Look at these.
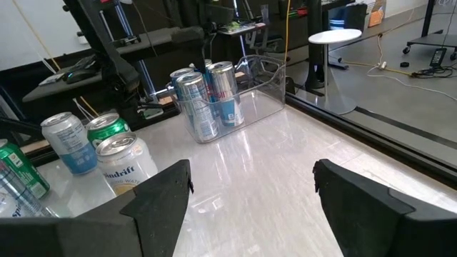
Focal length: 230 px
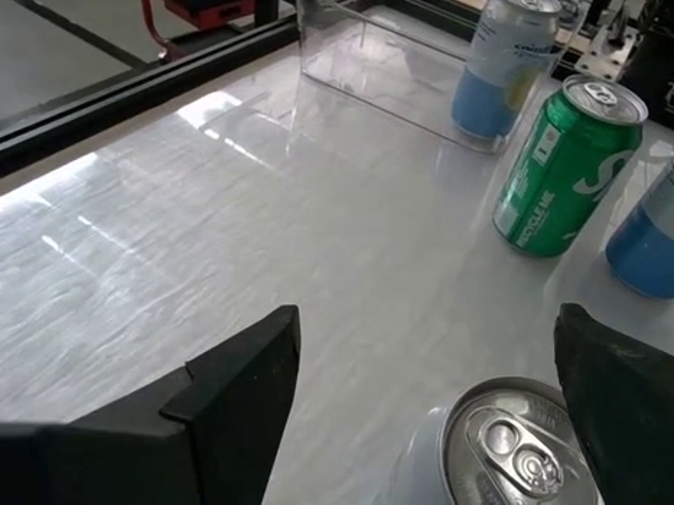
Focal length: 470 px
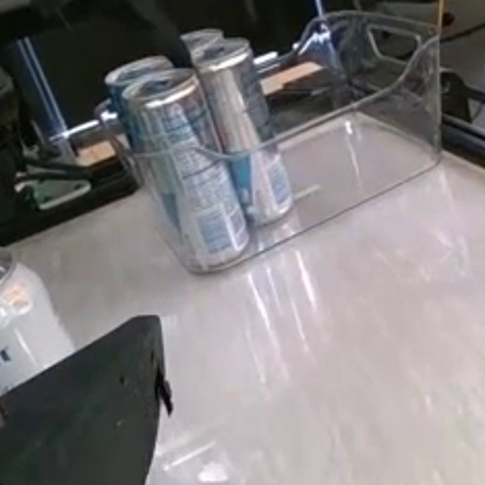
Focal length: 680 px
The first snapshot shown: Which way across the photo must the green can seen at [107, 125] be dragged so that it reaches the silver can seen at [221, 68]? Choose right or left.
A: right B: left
A
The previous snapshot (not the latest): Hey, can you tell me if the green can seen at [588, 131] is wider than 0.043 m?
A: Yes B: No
A
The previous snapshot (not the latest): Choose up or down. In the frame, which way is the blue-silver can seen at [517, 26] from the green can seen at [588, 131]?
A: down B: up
B
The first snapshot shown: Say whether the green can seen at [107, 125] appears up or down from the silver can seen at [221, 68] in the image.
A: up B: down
B
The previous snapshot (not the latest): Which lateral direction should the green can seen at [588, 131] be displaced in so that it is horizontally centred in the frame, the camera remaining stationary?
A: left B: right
A
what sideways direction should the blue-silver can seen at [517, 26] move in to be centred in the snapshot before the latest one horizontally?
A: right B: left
B
